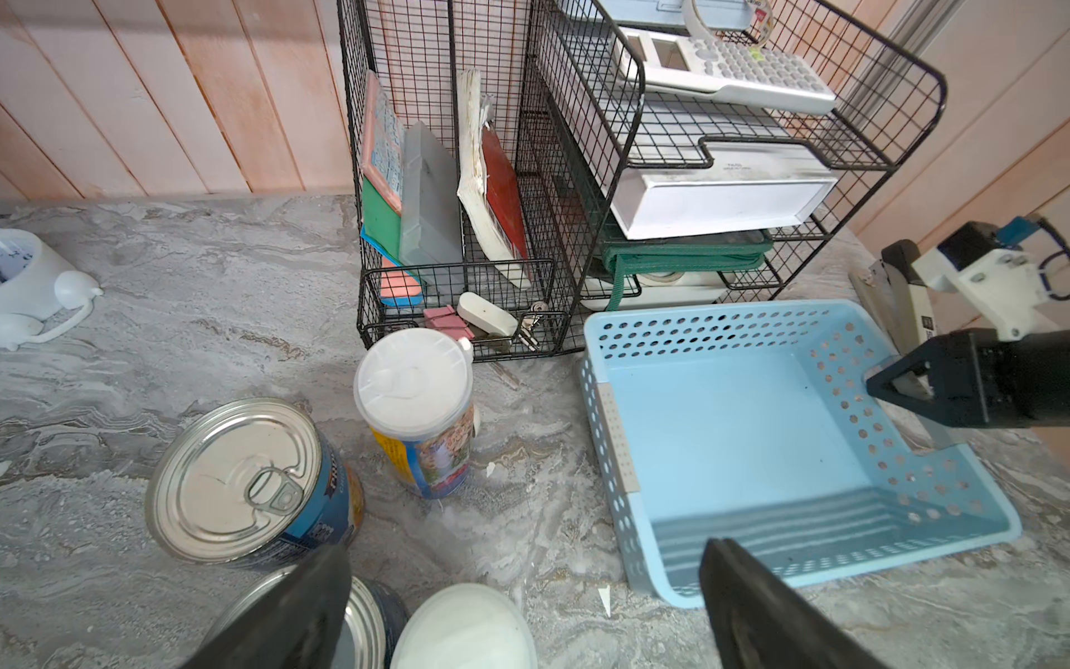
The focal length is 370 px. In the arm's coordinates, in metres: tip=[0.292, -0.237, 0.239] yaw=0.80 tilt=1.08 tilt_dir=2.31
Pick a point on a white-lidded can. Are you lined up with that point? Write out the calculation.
White-lidded can: pixel (463, 631)
Going straight down, the gripper lands at: (498, 585)
Gap right in the picture ≈ -0.015 m
Gap up in the picture ≈ -0.017 m
Picture right, in the arm's axes = (cos(yaw), sin(yaw)) = (cos(0.80), sin(0.80)) = (0.697, 0.717)
Picture up, in the arm's axes = (-sin(yaw), cos(yaw)) = (-0.717, 0.697)
Move = gap right × picture right + gap up × picture up = -0.015 × (0.697, 0.717) + (-0.017) × (-0.717, 0.697) = (0.002, -0.023) m
Target = tip + move = (0.292, -0.237) + (0.002, -0.023) = (0.294, -0.260) m
Length of the move = √(0.002² + (-0.023)²) = 0.023 m
Lined up (within 0.02 m)? 0.023 ≥ 0.02, so no
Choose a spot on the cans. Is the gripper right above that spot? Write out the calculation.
Cans: pixel (232, 480)
Going straight down, the gripper lands at: (498, 585)
Gap right in the picture ≈ -0.150 m
Gap up in the picture ≈ 0.047 m
Picture right, in the arm's axes = (cos(yaw), sin(yaw)) = (cos(0.80), sin(0.80)) = (0.697, 0.717)
Picture up, in the arm's axes = (-sin(yaw), cos(yaw)) = (-0.717, 0.697)
Move = gap right × picture right + gap up × picture up = -0.150 × (0.697, 0.717) + 0.047 × (-0.717, 0.697) = (-0.138, -0.075) m
Target = tip + move = (0.292, -0.237) + (-0.138, -0.075) = (0.154, -0.312) m
Length of the move = √((-0.138)² + (-0.075)²) = 0.157 m
Lined up (within 0.02 m)? 0.157 ≥ 0.02, so no
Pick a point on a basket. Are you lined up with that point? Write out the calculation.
Basket: pixel (723, 416)
Going straight down, the gripper lands at: (498, 585)
Gap right in the picture ≈ 0.230 m
Gap up in the picture ≈ 0.145 m
Picture right, in the arm's axes = (cos(yaw), sin(yaw)) = (cos(0.80), sin(0.80)) = (0.697, 0.717)
Picture up, in the arm's axes = (-sin(yaw), cos(yaw)) = (-0.717, 0.697)
Move = gap right × picture right + gap up × picture up = 0.230 × (0.697, 0.717) + 0.145 × (-0.717, 0.697) = (0.056, 0.266) m
Target = tip + move = (0.292, -0.237) + (0.056, 0.266) = (0.348, 0.029) m
Length of the move = √(0.056² + 0.266²) = 0.272 m
Lined up (within 0.02 m)? 0.272 ≥ 0.02, so no
